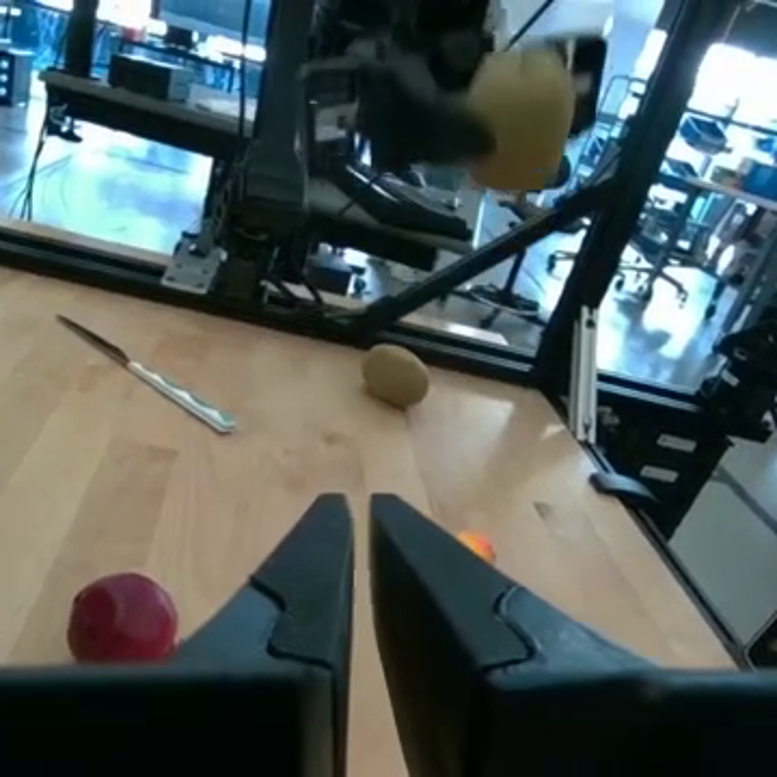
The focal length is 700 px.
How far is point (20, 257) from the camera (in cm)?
74.2
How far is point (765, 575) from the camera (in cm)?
227.8
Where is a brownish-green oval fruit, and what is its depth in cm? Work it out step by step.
Position in the image: (393, 367)
Endpoints: (363, 376), (428, 376)
Size in the image = 428 - 363 = 65 px
True size ~ 6.0 cm
Depth = focal length * true size / size in the image = 700 * 6.0 / 65 = 64.6 cm
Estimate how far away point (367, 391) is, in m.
0.678
